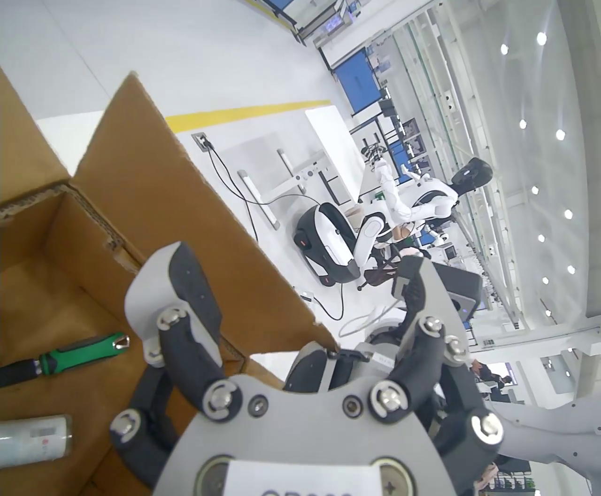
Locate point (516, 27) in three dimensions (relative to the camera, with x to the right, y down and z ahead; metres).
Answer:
(4.293, -4.511, 3.855)

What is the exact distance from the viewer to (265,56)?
107.41 inches

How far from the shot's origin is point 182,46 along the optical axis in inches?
61.22

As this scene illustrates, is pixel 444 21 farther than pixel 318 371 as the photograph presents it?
Yes

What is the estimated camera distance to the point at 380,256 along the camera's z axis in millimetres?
2495

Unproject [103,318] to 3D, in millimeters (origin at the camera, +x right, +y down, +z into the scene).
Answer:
(-255, 88, 268)

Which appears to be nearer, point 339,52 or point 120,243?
point 120,243

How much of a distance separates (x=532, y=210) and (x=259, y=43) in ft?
24.155

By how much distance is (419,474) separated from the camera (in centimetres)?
4.6

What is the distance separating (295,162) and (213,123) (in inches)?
39.20

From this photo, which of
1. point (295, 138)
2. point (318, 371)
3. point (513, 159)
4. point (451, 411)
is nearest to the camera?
point (451, 411)

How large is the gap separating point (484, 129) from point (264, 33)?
5.522m

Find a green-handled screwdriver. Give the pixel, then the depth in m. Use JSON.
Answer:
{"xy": [80, 352], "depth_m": 0.233}

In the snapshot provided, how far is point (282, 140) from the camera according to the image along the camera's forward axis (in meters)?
2.333

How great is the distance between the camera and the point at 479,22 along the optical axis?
417.0 centimetres

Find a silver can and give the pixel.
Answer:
[32,444]

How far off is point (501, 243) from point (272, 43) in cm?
716.6

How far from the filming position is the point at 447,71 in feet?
16.066

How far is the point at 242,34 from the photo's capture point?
7.847ft
